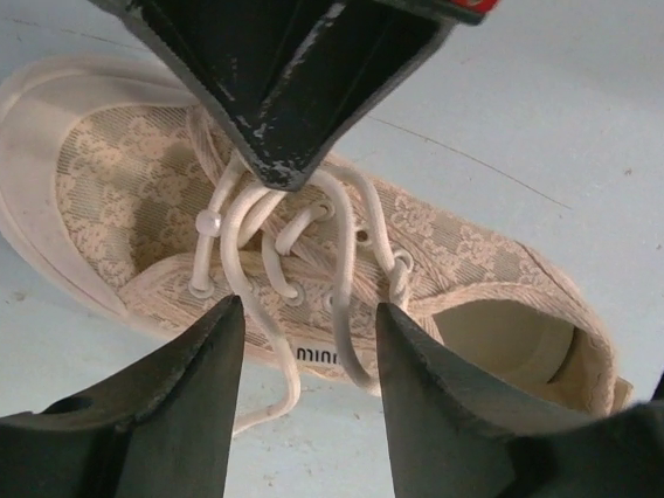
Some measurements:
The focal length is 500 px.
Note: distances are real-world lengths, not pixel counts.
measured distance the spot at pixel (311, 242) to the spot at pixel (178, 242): 51 millimeters
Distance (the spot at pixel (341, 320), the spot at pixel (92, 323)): 126 millimeters
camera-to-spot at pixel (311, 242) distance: 163 millimeters
